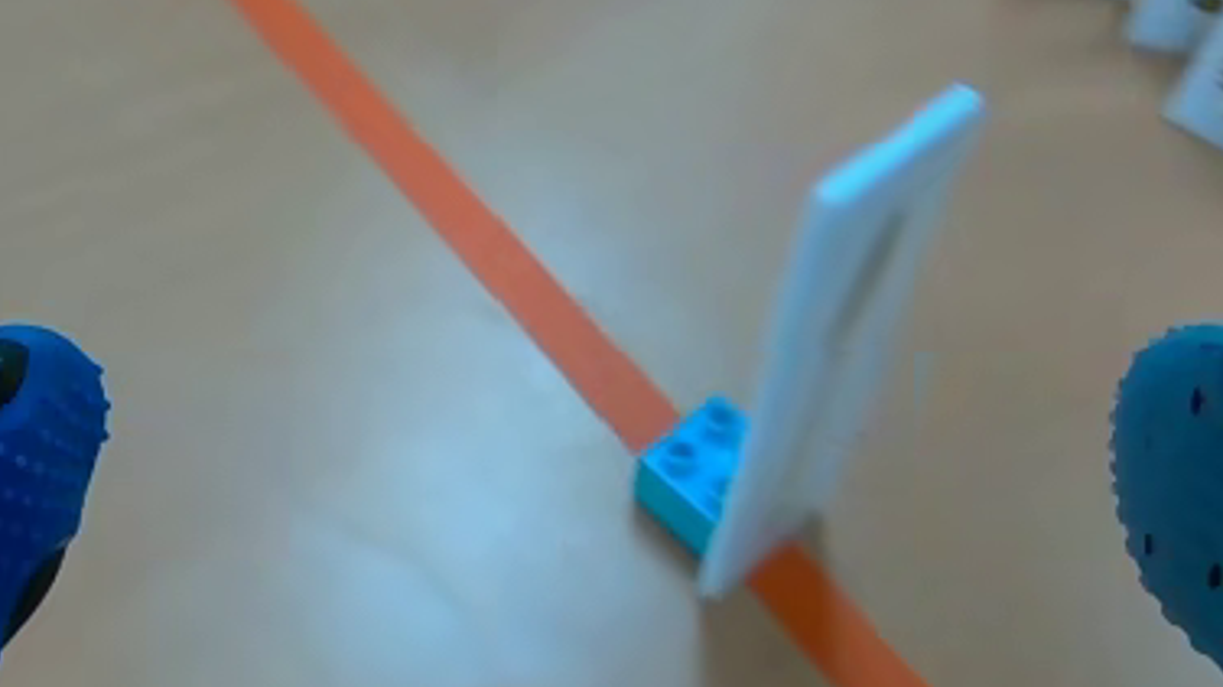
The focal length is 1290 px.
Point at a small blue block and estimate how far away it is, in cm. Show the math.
Position in the image: (691, 470)
Edge pixels: (664, 530), (713, 399)
Size in the image = sqrt((713 - 664)**2 + (530 - 399)**2) = 140 px
True size ~ 3.7 cm
Distance from the camera = focal length * true size / size in the image = 1290 * 3.7 / 140 = 34.1 cm
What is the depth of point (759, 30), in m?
0.468
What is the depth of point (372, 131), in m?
0.429
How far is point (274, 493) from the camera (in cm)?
34.7
